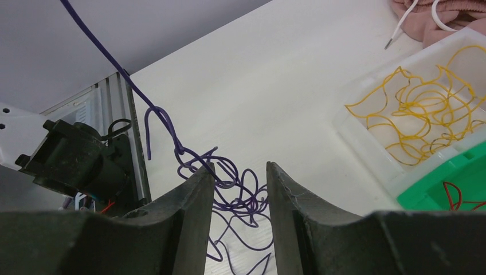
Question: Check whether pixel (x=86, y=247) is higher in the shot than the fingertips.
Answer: No.

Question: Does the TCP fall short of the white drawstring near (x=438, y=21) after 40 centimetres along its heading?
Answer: No

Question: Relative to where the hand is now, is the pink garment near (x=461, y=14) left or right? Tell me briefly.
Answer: The pink garment near (x=461, y=14) is positioned to the gripper's right.

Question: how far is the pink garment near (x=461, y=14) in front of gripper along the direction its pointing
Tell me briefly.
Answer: The approach depth from the fingertips to the pink garment near (x=461, y=14) is about 29.3 centimetres.

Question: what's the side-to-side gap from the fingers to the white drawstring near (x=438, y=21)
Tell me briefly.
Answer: Measured left/right from the fingertips, the white drawstring near (x=438, y=21) sits 27.8 centimetres right.

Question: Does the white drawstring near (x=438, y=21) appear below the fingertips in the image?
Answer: No.

